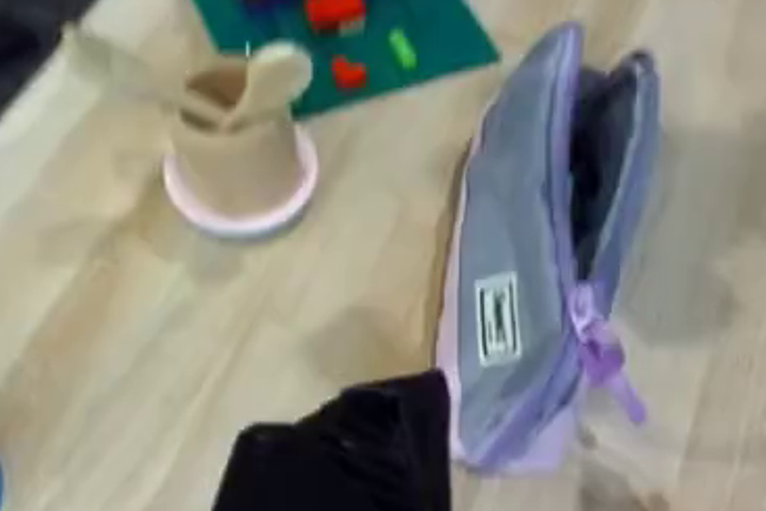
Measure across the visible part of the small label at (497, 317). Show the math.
True size ≈ 4.0 cm
Edges: (495, 276), (500, 364)
Size in the image = √((500 − 495)² + (364 − 276)²) = 88 px
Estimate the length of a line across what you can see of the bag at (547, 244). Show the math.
True size ≈ 20.7 cm
Edges: (535, 469), (559, 25)
Size in the image = √((559 − 535)² + (469 − 25)²) = 445 px
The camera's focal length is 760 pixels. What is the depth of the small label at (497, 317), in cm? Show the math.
Distance from the camera = focal length × true size / size in the image = 760 × 4.0 / 88 = 34.5 cm
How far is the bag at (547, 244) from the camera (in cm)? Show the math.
Distance from the camera = focal length × true size / size in the image = 760 × 20.7 / 445 = 35.4 cm
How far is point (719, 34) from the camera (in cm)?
51.0
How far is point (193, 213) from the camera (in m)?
0.39
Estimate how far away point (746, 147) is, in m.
0.47
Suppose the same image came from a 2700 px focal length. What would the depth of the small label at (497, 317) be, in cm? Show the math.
Distance from the camera = focal length × true size / size in the image = 2700 × 4.0 / 88 = 122.7 cm
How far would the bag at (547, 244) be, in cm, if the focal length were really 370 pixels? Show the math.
Distance from the camera = focal length × true size / size in the image = 370 × 20.7 / 445 = 17.2 cm
